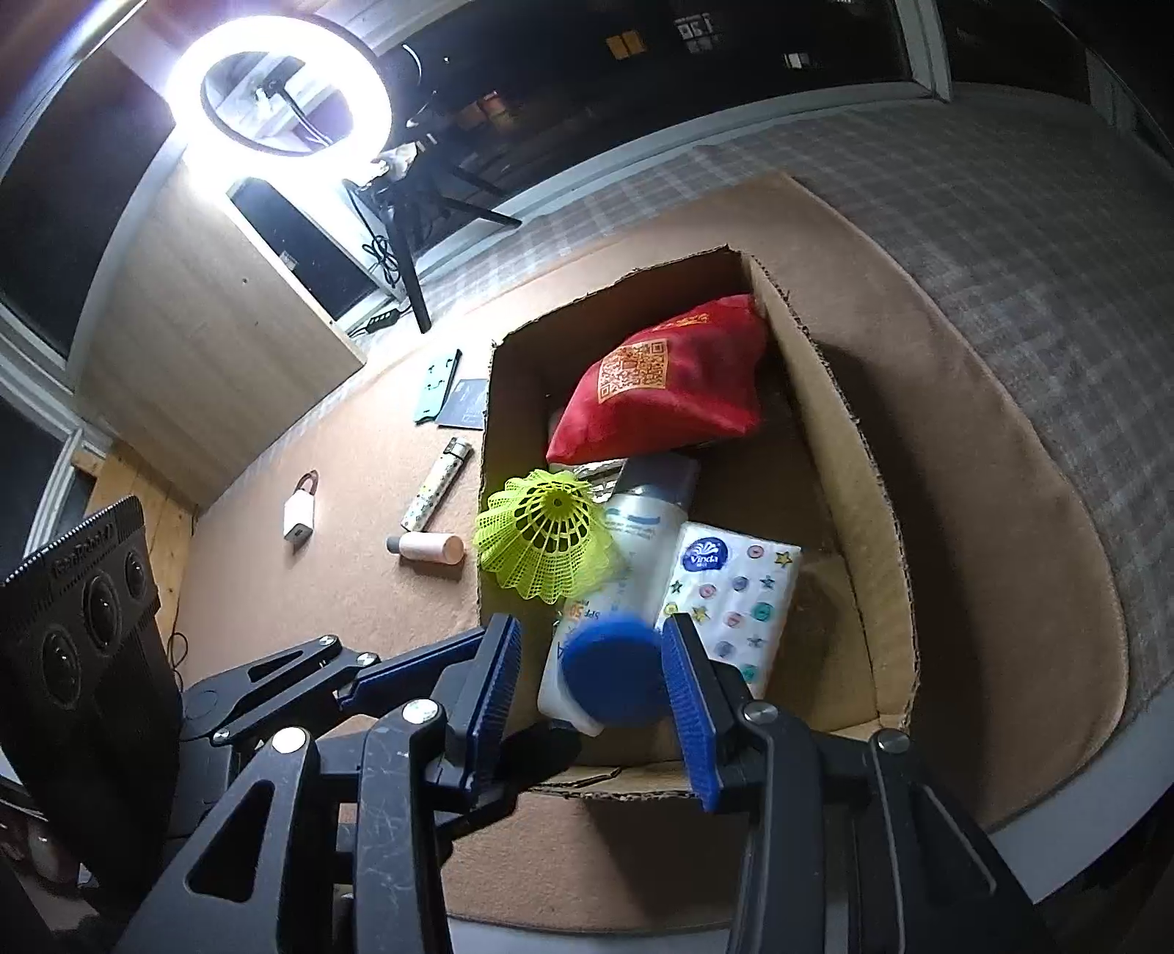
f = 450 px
> Which side of the lighter is the midpoint between the lighter and the tissue pack, right or left?
Options: right | left
right
> If the open cardboard box at (843, 441) were slid sideways to the farther side edge of the photo, which edge would it reach, right or left?
Options: left | right
left
> Suppose the white sunscreen bottle at (637, 529) and the lighter trade spots. Would the white sunscreen bottle at (637, 529) then be the one farther left in the image?
Options: yes | no
yes
